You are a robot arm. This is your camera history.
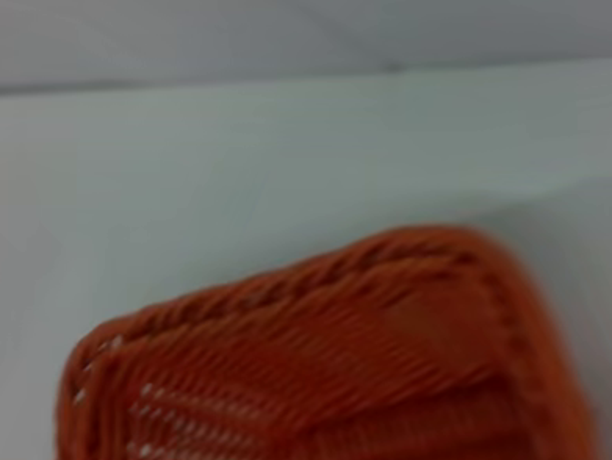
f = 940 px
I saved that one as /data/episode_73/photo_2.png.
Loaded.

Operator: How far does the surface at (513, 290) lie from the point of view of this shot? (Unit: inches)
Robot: 13.8 inches
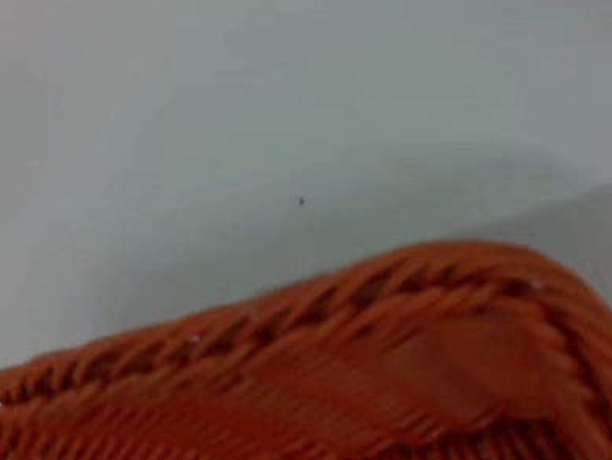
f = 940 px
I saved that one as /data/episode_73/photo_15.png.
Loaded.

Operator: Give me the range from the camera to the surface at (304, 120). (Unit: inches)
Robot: 13.1 inches
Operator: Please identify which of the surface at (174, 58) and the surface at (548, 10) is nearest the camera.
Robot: The surface at (548, 10)
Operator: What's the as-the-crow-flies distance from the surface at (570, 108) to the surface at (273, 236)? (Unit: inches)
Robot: 4.4 inches
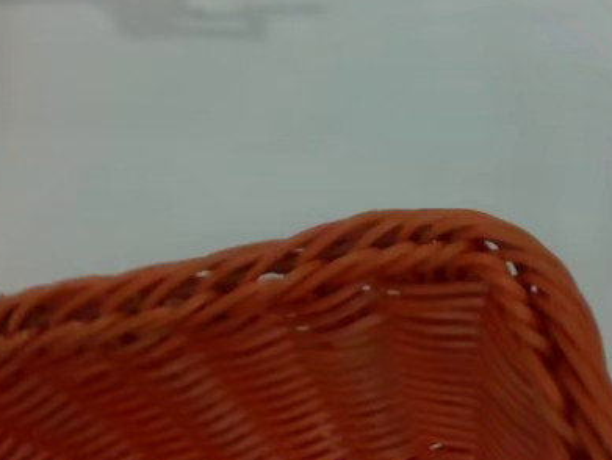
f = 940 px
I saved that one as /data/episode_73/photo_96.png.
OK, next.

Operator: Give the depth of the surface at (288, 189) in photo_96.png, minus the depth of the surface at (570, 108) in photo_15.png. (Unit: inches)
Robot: 3.8 inches
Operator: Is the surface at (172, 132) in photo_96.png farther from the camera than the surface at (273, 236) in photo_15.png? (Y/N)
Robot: Y
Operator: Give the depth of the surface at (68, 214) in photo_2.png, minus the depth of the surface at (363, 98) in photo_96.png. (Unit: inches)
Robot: 5.3 inches
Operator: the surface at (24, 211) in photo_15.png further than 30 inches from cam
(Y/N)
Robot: N
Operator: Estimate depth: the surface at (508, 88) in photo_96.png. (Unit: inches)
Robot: 16.0 inches
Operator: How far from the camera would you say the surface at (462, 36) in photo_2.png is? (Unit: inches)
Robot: 15.0 inches
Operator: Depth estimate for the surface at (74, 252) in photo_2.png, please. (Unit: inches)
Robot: 20.7 inches
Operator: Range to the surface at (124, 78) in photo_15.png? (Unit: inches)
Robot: 15.2 inches
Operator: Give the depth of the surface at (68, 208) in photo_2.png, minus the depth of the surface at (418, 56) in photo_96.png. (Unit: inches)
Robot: 4.9 inches
